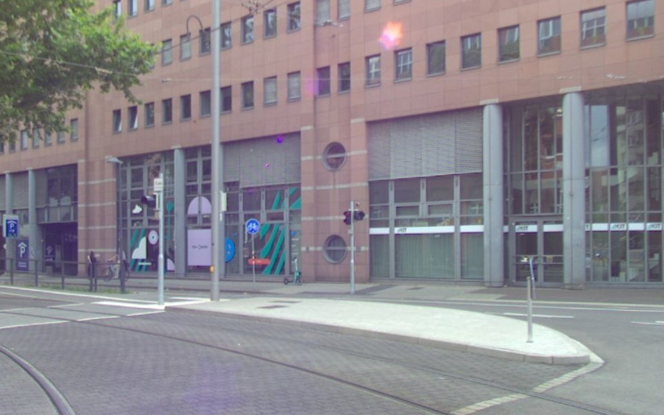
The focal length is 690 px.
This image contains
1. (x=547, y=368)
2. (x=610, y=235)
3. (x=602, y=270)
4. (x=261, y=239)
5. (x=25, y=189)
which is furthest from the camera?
(x=25, y=189)

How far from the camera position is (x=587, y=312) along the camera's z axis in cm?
1683

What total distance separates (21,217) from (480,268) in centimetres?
3129

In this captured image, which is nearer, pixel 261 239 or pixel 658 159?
pixel 658 159

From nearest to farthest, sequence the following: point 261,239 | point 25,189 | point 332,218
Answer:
point 332,218 → point 261,239 → point 25,189

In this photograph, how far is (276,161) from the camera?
33.0 metres

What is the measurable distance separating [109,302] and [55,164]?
25.9 metres

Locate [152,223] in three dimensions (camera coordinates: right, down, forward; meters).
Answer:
(-11.08, 0.93, 41.90)

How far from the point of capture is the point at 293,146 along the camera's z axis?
32.6 m

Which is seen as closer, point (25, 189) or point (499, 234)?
point (499, 234)

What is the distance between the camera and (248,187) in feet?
111

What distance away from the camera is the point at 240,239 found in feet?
112

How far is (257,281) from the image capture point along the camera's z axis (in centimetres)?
3295

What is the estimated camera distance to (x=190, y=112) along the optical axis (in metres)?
35.8

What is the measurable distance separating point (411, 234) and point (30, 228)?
87.7ft

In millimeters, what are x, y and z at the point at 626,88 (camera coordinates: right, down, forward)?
(10110, -4013, 26670)

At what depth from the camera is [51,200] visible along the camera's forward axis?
4245 centimetres

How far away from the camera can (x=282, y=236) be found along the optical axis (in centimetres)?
3282

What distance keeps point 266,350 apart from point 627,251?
23.7m

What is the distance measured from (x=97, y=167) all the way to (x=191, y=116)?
8207 mm

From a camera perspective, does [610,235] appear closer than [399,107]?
Yes

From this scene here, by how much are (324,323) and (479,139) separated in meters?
16.6

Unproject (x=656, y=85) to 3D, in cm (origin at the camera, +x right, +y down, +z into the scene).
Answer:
(1099, -407, 2650)
